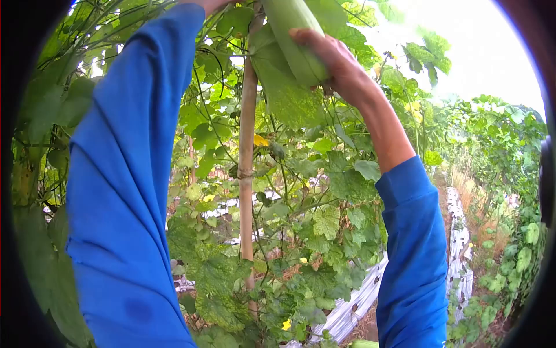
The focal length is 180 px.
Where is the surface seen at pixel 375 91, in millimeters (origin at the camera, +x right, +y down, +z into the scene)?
(112, -108, 172)

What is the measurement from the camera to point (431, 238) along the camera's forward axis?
138 millimetres

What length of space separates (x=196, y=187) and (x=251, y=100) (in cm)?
138.9

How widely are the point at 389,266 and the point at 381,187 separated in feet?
0.353

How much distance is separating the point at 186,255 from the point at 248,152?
0.257 metres

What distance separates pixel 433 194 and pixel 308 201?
639 millimetres

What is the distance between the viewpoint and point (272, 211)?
556mm

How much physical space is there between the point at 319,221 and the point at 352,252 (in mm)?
319

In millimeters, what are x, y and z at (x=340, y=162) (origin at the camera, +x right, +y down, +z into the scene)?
(200, -65, 578)

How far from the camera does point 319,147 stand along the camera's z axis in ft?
3.219

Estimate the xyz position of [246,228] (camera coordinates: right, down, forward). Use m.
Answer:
(-0.091, 0.118, 0.436)

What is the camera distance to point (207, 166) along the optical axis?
485 millimetres

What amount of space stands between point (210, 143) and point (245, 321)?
0.551m

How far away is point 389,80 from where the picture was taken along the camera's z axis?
0.397 metres

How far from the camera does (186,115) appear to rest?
402 mm

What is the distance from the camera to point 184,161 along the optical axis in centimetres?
140.8

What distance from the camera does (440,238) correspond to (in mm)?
135

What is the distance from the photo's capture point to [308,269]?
747mm
